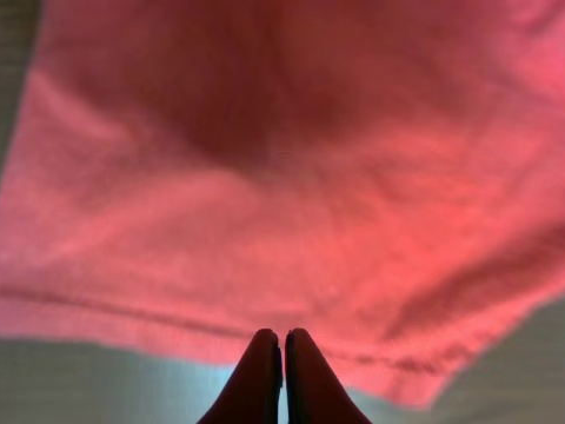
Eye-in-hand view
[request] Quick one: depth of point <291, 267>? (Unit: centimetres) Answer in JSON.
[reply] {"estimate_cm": 14.6}
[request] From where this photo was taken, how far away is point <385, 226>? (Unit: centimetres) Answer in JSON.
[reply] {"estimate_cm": 14.3}
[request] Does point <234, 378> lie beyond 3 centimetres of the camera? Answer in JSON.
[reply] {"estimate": true}
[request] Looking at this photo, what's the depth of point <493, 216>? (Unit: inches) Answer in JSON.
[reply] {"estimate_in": 5.7}
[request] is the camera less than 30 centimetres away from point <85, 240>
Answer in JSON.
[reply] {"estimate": true}
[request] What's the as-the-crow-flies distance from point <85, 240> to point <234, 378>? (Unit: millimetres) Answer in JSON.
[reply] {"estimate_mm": 92}
